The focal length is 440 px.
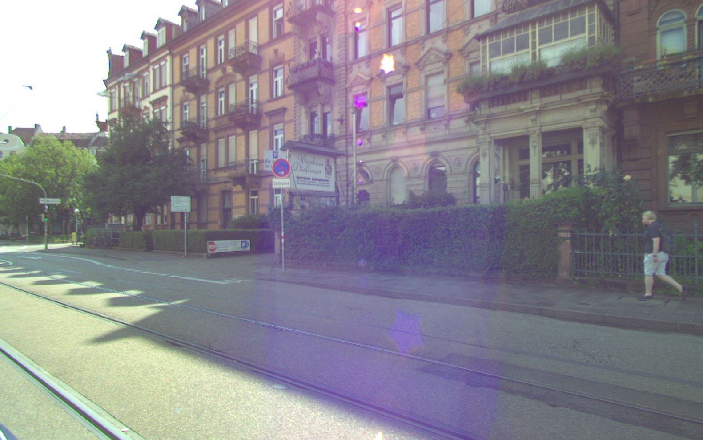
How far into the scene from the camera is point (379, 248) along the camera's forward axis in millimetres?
13959

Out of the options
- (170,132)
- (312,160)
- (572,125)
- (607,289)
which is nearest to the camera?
(607,289)

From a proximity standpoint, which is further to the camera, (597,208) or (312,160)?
(312,160)

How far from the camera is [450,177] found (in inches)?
748

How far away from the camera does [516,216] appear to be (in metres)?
10.8

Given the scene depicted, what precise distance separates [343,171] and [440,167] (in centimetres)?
554

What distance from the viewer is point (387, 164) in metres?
21.2

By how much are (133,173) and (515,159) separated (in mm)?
23471

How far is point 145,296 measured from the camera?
413 inches

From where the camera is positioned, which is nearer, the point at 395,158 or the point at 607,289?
the point at 607,289

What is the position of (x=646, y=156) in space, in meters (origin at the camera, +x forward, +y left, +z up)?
(14.12, -9.46, 1.98)

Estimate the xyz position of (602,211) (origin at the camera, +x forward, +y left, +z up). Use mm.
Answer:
(11787, -6725, 219)

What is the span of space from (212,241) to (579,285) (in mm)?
16751

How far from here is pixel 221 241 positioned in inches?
869

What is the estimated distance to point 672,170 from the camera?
14.2m

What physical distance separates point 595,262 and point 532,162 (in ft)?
20.9

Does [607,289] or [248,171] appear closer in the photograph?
[607,289]

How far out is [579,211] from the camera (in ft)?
32.5

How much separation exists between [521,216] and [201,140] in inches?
1041

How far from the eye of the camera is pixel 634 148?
14.3 m

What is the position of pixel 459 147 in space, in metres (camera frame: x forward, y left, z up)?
(18.71, -4.55, 2.98)

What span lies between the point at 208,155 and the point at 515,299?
2774cm

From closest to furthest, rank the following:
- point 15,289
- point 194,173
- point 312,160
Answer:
point 15,289 → point 312,160 → point 194,173
